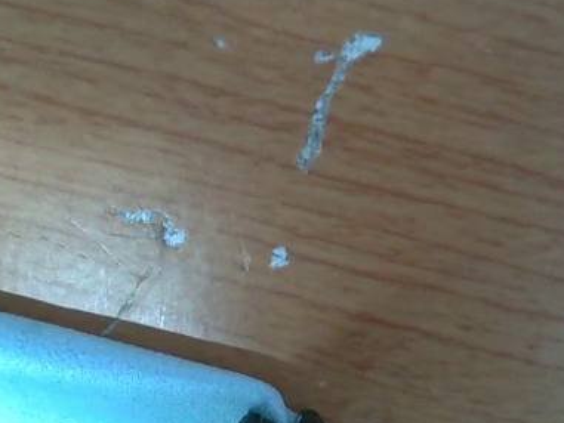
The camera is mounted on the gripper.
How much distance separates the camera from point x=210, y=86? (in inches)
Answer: Approx. 3 in.
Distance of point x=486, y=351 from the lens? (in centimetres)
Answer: Approx. 9 cm.
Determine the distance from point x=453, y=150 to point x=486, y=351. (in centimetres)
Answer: Approx. 3 cm.
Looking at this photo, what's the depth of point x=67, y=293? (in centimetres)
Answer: Approx. 9 cm.
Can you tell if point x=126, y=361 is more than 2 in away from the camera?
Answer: Yes.
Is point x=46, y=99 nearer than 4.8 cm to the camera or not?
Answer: No.
